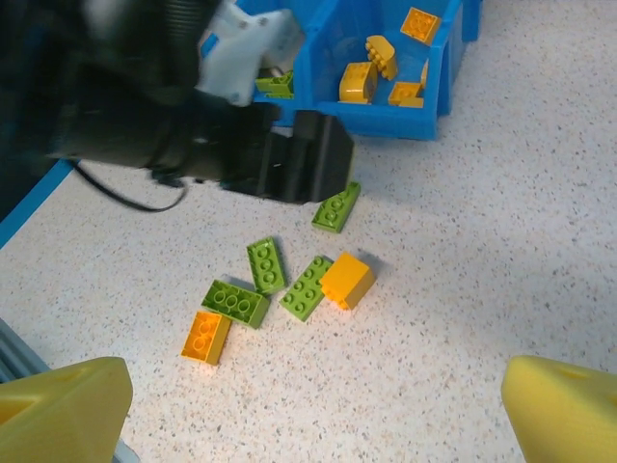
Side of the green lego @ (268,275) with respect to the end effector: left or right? I'd say left.
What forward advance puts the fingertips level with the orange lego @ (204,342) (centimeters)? About 21.6 cm, forward only.
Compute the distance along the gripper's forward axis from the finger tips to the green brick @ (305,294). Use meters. 0.239 m more.
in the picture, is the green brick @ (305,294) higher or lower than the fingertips In the picture, the green brick @ (305,294) appears higher than the fingertips.
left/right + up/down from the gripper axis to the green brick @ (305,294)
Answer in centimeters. It's 0.7 cm to the left and 14.4 cm down.
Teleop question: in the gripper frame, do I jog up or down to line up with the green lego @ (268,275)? In the tool frame, pointing straight at the green lego @ (268,275) requires the gripper to move down.
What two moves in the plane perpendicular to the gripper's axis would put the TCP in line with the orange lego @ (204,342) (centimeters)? The in-plane displacement from the gripper axis to the orange lego @ (204,342) amounts to 10.5 cm to the left and 18.6 cm down.
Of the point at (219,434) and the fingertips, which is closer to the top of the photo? The fingertips are closer to the top edge than the point at (219,434).
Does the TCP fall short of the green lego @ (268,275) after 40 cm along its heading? No.
